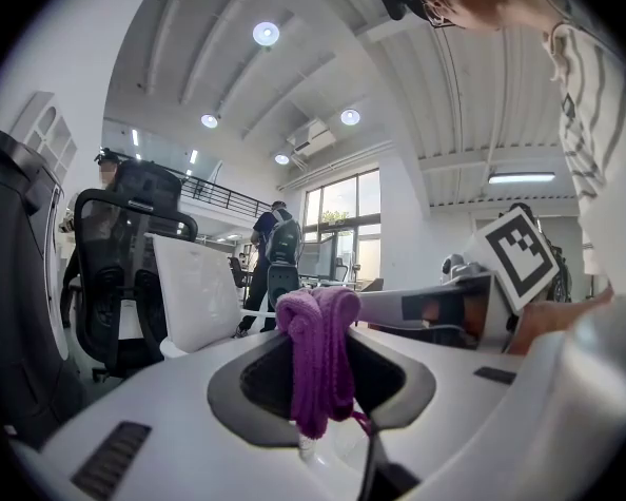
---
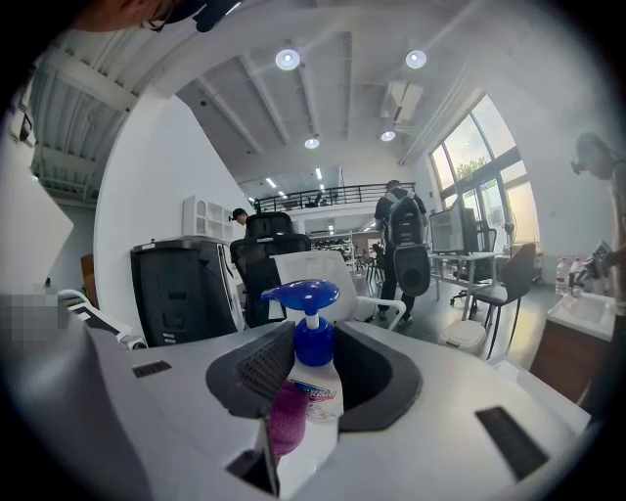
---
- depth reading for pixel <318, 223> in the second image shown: 6.05 m
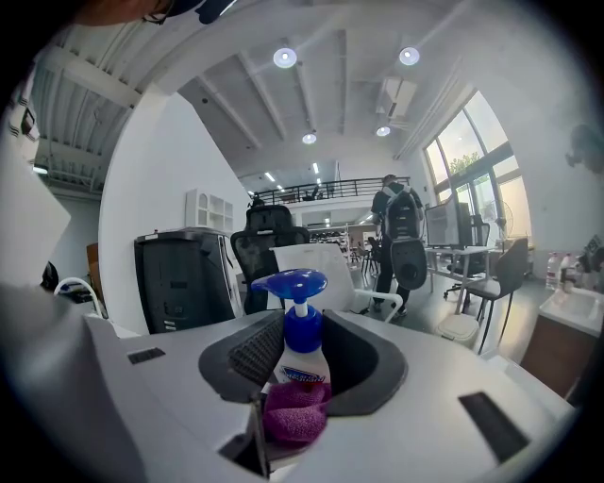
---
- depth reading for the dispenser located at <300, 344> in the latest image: 0.09 m
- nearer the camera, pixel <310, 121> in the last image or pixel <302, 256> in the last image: pixel <302, 256> in the last image
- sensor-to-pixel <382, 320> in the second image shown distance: 1.47 m
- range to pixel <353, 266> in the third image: 4.90 m
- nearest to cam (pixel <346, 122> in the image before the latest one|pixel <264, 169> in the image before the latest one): pixel <346, 122> in the image before the latest one
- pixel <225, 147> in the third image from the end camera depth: 4.77 m
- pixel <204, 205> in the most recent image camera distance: 2.05 m
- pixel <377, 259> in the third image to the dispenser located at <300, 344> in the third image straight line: 3.24 m
